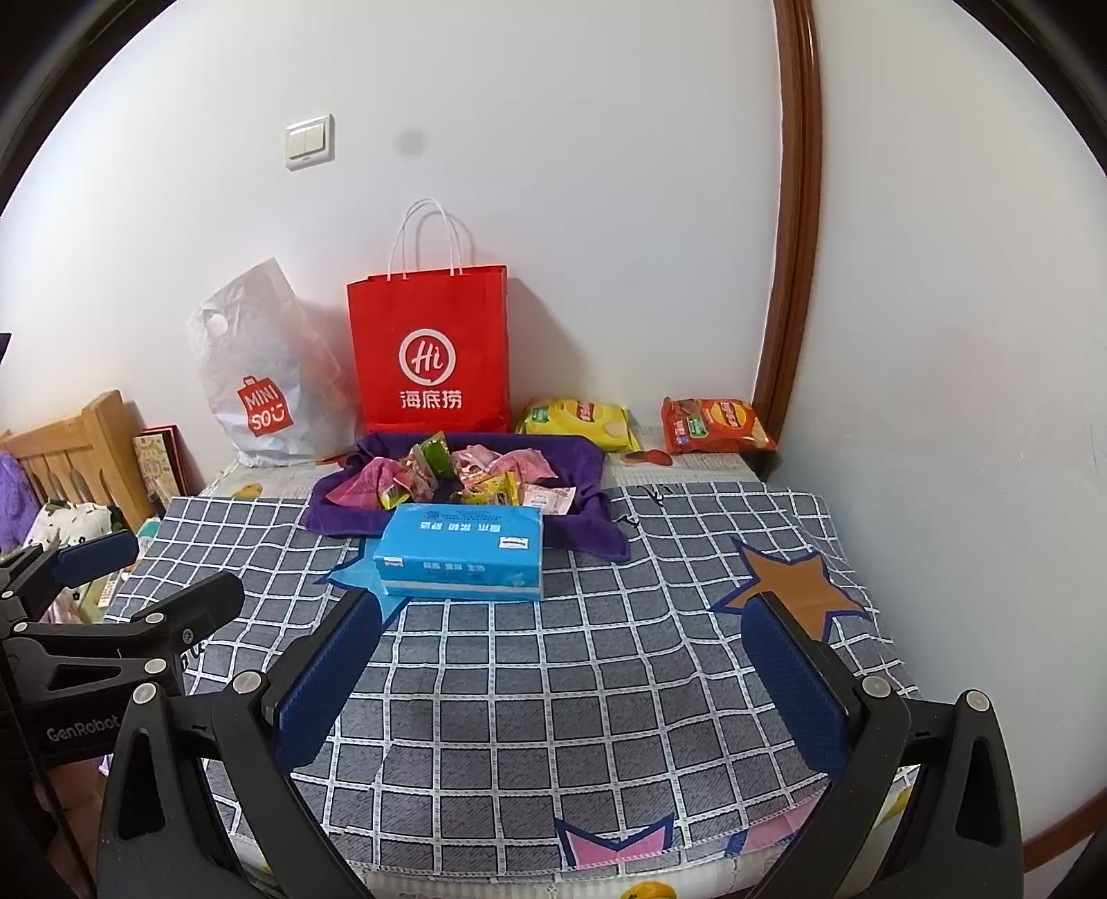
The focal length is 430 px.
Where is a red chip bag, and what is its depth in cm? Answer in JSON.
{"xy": [717, 424], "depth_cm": 67.6}
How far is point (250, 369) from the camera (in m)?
0.492
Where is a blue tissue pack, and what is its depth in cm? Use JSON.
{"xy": [461, 554], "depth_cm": 36.6}
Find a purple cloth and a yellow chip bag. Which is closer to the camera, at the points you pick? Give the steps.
Purple cloth: pixel (346, 516), depth ≈ 43.8 cm
Yellow chip bag: pixel (578, 422), depth ≈ 65.6 cm
Comparison: 43.8 < 65.6
Answer: purple cloth
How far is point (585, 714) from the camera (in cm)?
28.6
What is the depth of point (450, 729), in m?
0.268
